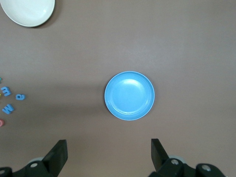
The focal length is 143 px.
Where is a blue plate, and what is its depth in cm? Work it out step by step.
Pixel: (130, 95)
Endpoints: (104, 96), (154, 96)
Apparent size = 154 - 104 = 50 px
Physical size: about 19.6 cm
Distance = focal length * physical size / apparent size = 143 * 19.6 / 50 = 56.1 cm
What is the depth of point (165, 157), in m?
0.114
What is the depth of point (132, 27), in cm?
54.7
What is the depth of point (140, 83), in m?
0.570
